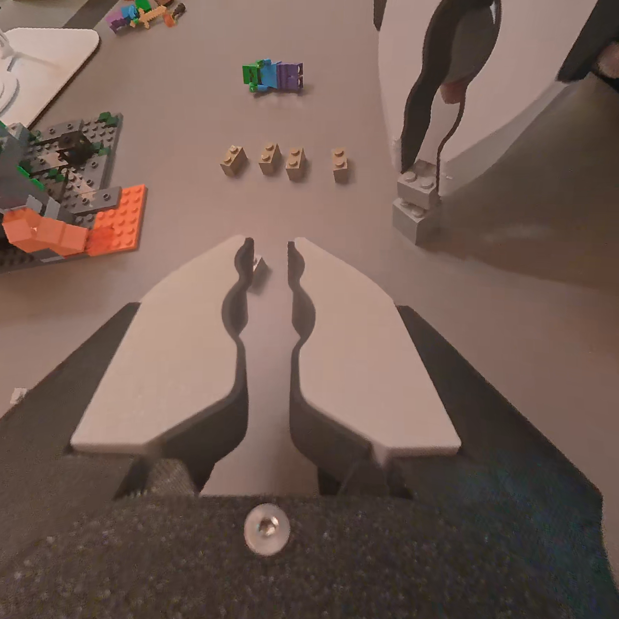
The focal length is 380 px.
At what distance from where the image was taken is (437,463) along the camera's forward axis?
0.220 ft

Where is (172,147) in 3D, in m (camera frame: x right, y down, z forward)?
(-0.097, -0.114, 0.244)

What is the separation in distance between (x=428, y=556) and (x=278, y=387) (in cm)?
12.7

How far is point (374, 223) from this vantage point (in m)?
0.197

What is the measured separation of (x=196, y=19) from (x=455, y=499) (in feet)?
1.275

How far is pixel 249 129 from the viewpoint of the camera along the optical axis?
0.778 feet

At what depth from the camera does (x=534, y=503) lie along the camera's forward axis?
64mm

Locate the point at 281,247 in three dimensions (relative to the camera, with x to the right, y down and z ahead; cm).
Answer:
(-1.7, -3.5, 20.1)

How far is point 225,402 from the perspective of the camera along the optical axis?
0.071 meters

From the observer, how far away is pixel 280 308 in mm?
189

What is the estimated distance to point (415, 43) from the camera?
0.427 feet

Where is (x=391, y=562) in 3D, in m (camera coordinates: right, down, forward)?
(0.009, 0.030, 0.051)

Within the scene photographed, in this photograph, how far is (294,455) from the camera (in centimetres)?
16.5

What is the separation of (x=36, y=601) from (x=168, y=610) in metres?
0.015

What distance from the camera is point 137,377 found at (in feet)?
0.239
